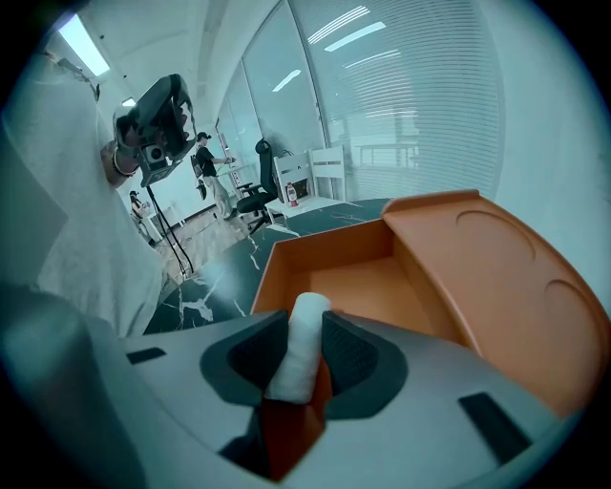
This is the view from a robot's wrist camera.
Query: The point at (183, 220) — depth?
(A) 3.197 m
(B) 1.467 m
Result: (A) 3.197 m
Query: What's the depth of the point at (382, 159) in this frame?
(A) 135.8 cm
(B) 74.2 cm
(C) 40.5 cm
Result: (B) 74.2 cm
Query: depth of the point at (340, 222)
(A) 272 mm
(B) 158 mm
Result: (A) 272 mm
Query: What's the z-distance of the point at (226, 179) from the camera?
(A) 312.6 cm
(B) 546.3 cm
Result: (A) 312.6 cm
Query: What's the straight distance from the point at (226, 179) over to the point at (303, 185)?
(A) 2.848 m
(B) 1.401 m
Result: (A) 2.848 m
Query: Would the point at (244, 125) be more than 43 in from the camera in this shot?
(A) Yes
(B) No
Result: (A) Yes
